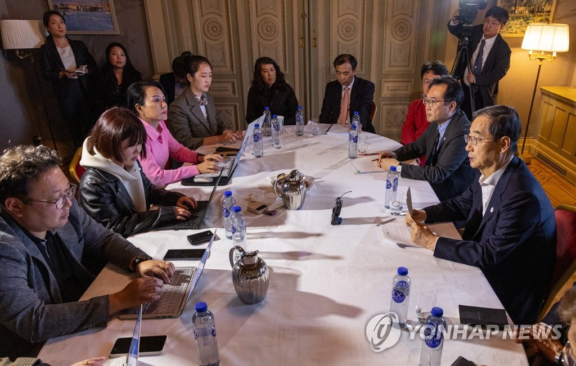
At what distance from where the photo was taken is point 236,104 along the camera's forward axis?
5.08 meters

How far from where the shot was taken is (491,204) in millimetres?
1653

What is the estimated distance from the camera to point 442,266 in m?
1.46

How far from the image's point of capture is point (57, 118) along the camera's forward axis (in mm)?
4449

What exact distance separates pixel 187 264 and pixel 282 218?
529mm

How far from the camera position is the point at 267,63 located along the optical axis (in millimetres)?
3752

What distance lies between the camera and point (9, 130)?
154 inches

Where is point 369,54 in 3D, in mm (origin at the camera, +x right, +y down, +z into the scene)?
(980, -1547, 4789)

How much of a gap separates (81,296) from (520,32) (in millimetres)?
4696

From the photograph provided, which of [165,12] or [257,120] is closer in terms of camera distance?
[257,120]

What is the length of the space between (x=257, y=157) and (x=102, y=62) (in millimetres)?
2957

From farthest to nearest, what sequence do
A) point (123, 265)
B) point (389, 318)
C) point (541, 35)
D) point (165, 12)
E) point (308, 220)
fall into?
1. point (165, 12)
2. point (541, 35)
3. point (308, 220)
4. point (123, 265)
5. point (389, 318)

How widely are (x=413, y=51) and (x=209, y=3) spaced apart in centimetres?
248

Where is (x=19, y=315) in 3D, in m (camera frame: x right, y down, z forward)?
(-0.77, 0.38, 1.13)

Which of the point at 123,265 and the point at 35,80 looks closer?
the point at 123,265

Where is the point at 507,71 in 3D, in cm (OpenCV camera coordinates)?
(225, -115, 407)

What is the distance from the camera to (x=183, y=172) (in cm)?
239

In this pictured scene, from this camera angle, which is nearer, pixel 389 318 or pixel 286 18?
pixel 389 318

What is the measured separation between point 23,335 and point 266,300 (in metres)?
0.72

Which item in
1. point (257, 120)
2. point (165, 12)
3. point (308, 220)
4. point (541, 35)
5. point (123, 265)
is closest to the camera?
point (123, 265)

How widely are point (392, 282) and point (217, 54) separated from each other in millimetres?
4176

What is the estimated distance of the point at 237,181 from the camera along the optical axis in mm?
2352

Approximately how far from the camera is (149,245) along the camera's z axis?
5.46 feet
